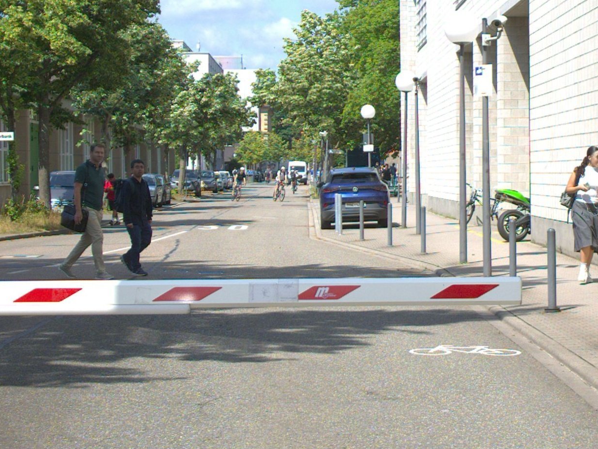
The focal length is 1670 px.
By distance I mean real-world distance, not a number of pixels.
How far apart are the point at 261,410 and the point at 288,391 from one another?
0.78 meters

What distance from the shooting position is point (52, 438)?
9074 mm

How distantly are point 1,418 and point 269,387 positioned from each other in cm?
211

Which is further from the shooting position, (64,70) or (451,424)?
(64,70)

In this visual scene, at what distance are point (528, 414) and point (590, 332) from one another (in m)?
4.60

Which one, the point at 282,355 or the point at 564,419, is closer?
the point at 564,419

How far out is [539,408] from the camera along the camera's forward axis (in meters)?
10.4

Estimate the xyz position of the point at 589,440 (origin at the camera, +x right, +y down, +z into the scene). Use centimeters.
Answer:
(163, 120, 932)

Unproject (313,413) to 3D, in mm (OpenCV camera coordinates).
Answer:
(86, 1133, 10125)

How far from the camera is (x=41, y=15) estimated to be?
132 feet

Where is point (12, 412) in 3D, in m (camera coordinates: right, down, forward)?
(-1.71, 1.11, 10.02)

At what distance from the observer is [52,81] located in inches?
1686

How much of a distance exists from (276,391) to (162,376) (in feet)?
3.70

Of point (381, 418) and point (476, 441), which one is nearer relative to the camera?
point (476, 441)

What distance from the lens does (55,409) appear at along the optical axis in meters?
10.3

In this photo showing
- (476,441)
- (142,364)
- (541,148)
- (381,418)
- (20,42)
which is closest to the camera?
(476,441)

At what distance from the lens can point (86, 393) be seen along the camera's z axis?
11020 millimetres

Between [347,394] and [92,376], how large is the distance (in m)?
1.93

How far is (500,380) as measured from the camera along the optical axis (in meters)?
11.8

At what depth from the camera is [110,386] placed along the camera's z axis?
1131 cm

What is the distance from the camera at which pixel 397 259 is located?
28.5 m

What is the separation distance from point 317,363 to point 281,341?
5.20 feet

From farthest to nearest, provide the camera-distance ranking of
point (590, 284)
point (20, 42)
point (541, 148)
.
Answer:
point (20, 42) → point (541, 148) → point (590, 284)
